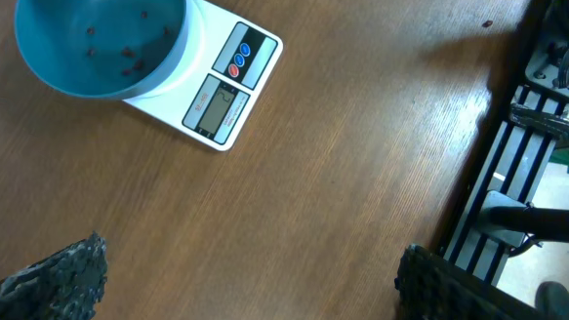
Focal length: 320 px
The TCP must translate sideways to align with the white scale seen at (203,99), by 0.062 meters to the left.
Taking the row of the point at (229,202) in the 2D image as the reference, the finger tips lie below it.
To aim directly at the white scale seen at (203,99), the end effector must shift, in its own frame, down.
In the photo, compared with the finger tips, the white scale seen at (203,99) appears higher.
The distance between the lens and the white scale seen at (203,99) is 0.366 meters.
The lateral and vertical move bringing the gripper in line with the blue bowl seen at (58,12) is 0.215 meters to the left and 0.055 meters up.
